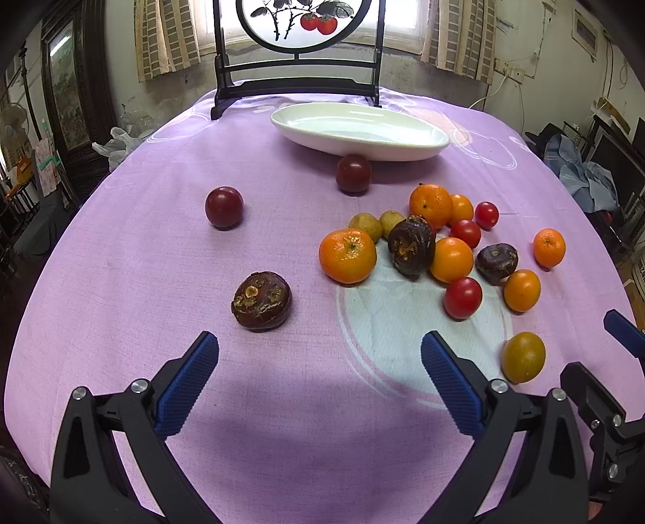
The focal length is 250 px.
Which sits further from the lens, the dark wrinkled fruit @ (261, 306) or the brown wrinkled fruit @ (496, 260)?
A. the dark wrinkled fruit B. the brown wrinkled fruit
B.

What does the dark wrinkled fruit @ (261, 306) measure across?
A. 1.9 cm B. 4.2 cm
B.

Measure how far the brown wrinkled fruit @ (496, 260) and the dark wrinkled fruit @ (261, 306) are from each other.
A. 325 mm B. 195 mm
B.

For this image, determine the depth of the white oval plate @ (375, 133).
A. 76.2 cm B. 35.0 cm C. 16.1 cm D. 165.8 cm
B.

